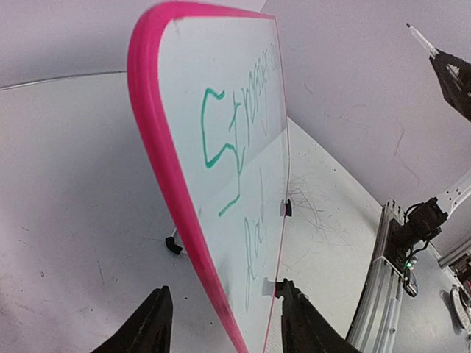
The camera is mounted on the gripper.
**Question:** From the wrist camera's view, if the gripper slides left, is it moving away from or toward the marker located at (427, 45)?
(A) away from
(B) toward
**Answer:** (A) away from

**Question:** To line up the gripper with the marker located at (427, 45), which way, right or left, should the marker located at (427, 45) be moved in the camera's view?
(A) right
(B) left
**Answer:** (B) left

